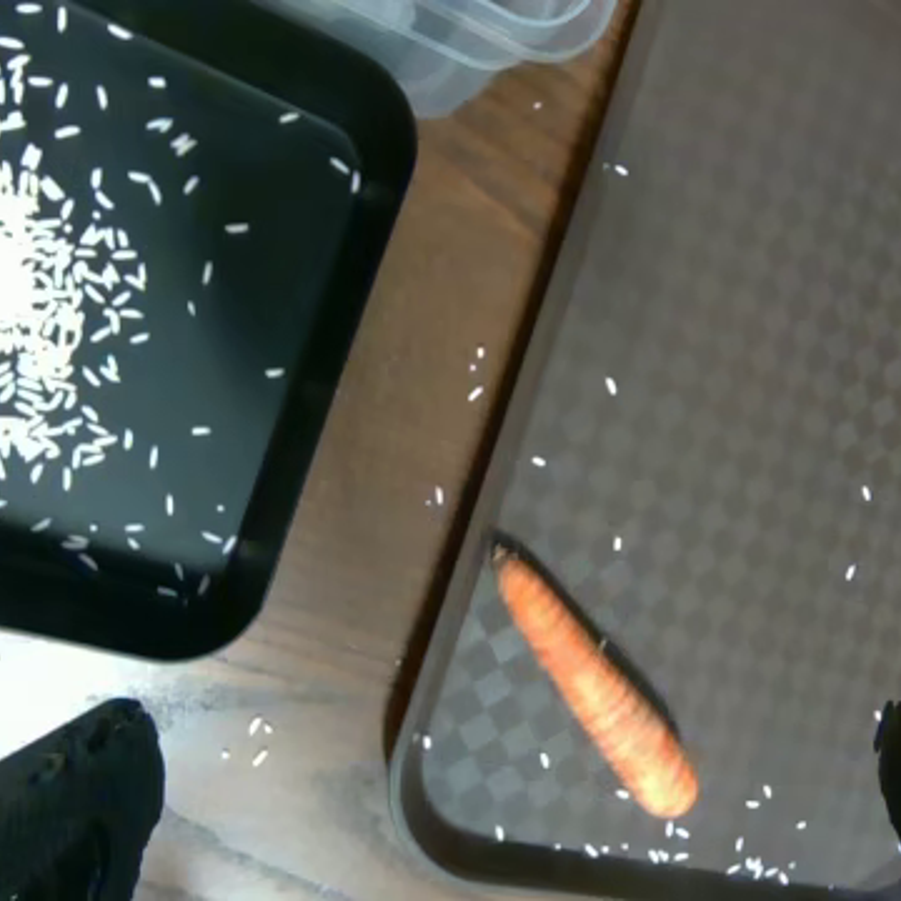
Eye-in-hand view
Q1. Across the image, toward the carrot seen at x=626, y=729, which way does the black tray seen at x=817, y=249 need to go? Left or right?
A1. left

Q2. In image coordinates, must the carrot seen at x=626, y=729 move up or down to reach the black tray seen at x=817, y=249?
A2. up

